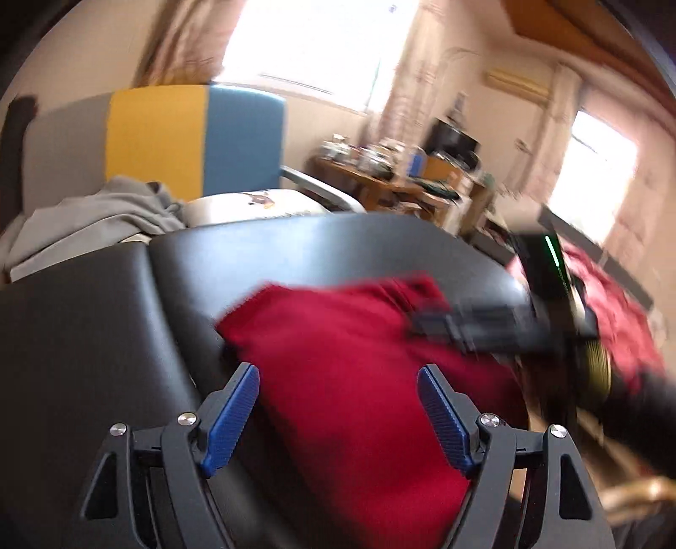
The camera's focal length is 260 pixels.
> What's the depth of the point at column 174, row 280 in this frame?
28.1 centimetres
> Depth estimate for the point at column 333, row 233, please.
50.4 centimetres
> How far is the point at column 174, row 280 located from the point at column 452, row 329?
31.2 centimetres
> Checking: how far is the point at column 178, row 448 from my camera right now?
5.7 centimetres
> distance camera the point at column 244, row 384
10.2 centimetres
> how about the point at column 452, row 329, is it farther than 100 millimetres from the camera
yes
